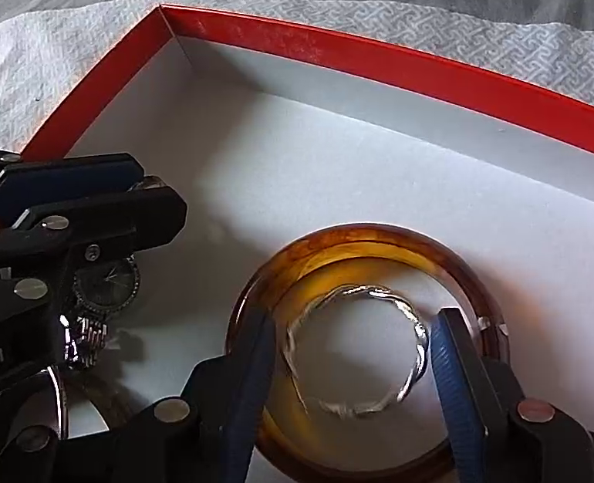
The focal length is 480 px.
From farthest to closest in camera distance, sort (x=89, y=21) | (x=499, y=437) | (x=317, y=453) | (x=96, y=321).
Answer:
(x=89, y=21), (x=96, y=321), (x=317, y=453), (x=499, y=437)

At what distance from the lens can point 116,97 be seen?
166mm

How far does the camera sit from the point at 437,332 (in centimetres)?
11.0

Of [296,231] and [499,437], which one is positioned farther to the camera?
[296,231]

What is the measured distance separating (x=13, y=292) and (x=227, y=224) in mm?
80

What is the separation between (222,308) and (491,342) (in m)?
0.07

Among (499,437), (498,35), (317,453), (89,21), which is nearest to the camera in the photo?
(499,437)

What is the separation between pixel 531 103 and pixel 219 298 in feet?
0.35

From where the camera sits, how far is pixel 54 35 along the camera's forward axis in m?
0.23

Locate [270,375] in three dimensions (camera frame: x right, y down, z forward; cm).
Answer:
(-0.7, 3.1, 10.7)

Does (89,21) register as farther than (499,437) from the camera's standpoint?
Yes

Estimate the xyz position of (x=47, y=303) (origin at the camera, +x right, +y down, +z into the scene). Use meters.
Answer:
(-0.047, 0.012, 0.081)

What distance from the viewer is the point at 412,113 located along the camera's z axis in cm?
14.4

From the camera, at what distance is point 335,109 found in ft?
0.53

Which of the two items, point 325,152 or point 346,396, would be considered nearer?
point 346,396

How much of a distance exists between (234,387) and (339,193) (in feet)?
0.25

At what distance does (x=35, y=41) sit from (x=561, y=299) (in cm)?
29.3

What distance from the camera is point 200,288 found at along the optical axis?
14.2cm

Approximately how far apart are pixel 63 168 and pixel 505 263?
0.14m

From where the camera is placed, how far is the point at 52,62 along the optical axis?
21.8 cm

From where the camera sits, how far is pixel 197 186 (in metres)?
0.16

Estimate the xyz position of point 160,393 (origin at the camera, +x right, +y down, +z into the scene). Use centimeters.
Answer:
(-4.0, 4.4, 12.9)

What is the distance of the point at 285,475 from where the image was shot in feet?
0.37
